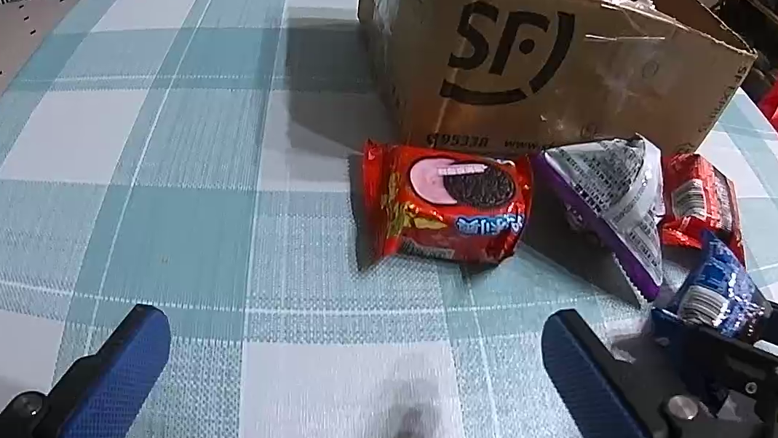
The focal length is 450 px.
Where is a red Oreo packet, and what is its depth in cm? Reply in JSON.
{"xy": [446, 205], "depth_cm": 21.0}
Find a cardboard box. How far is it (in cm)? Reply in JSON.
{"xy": [486, 60], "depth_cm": 21.2}
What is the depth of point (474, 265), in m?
0.231
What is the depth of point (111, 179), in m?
0.242
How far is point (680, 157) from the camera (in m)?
0.271
